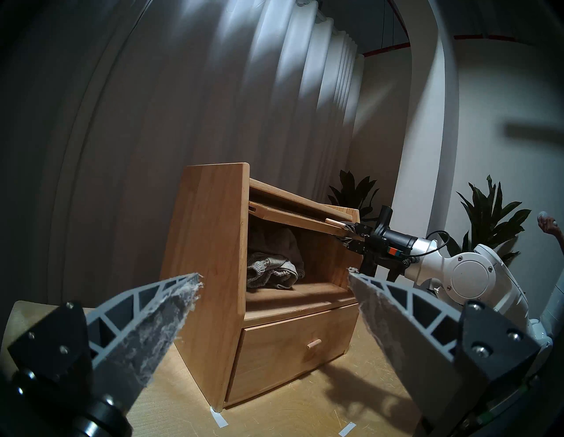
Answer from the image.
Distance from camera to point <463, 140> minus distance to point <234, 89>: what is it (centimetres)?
The range offset of point <463, 140> beyond point <234, 89> is 22.5 centimeters.
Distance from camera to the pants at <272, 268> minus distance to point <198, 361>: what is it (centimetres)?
The range offset of the pants at <272, 268> beyond point <198, 361> is 10.2 centimeters.
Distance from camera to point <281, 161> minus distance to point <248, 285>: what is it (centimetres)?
The range offset of point <281, 161> beyond point <248, 285> is 100.2 centimeters.
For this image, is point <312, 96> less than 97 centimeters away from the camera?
Nope
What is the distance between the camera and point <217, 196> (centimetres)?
The camera sees point <217, 196> at a depth of 37.9 centimeters.
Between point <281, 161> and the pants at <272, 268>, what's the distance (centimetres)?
Point <281, 161> and the pants at <272, 268> are 108.5 centimeters apart.
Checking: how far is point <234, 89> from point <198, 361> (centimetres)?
The Euclidean distance from point <234, 89> to point <198, 361> measures 126.7 centimeters.
